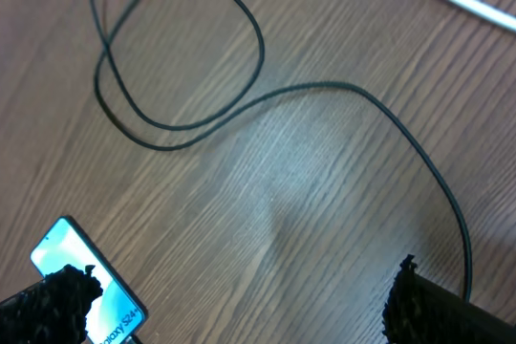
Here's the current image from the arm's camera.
How far forward of the tool tip is the phone, along the tool axis (mm)? Number only. 175
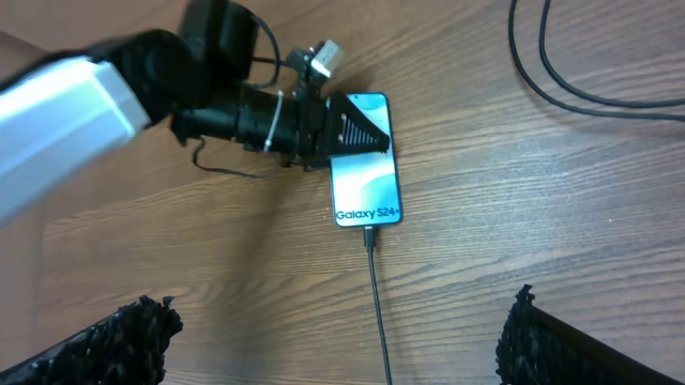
How far forward of the tool tip is the phone, along the tool axis (mm)? Number only. 293
